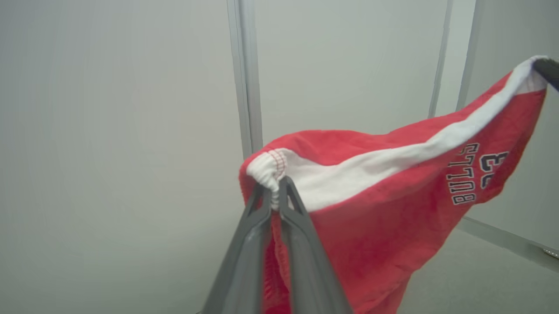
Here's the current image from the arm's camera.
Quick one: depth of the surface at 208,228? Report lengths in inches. About 24.3 in
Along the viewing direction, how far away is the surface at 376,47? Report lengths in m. About 0.773 m
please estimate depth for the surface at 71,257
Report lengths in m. About 0.443 m
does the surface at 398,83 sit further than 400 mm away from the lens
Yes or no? Yes
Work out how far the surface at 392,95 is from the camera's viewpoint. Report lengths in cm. About 91.6 cm
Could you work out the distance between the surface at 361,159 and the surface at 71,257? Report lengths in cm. About 62.5 cm
